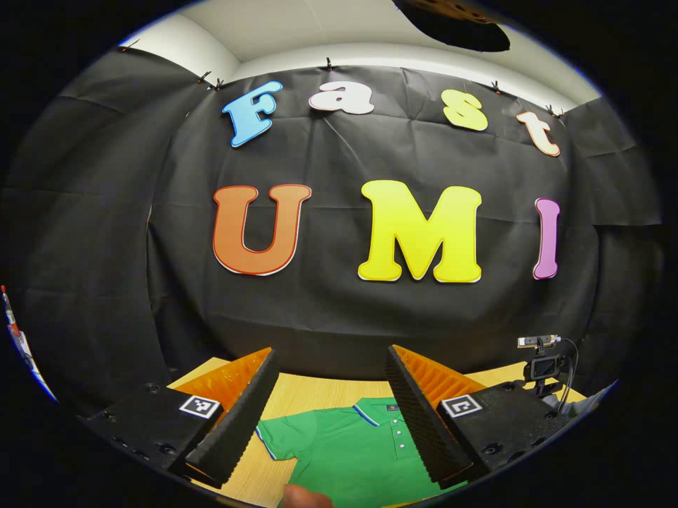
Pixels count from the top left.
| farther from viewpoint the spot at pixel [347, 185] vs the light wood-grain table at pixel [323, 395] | the spot at pixel [347, 185] |
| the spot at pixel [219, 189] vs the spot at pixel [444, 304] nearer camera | the spot at pixel [444, 304] |
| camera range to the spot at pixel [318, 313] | 0.557 m |
